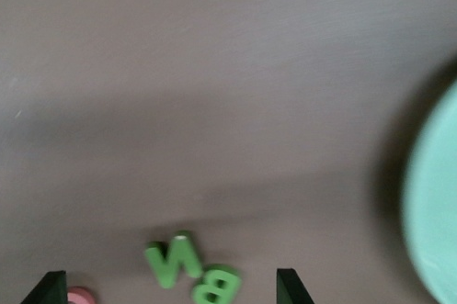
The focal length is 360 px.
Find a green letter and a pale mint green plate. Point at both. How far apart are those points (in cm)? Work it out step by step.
Green letter: at (181, 253), depth ≈ 23.2 cm
Pale mint green plate: at (445, 185), depth ≈ 22.3 cm
Gap in the image plane ≈ 17.3 cm
Depth gap = 23.2 − 22.3 = 0.9 cm
Straight-line distance = √(gap in the image plane² + depth gap²) = √(17.3² + 0.9²) = 17.3 cm
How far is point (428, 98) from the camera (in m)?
0.217
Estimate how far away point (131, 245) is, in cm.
24.0
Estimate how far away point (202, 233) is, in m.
0.237
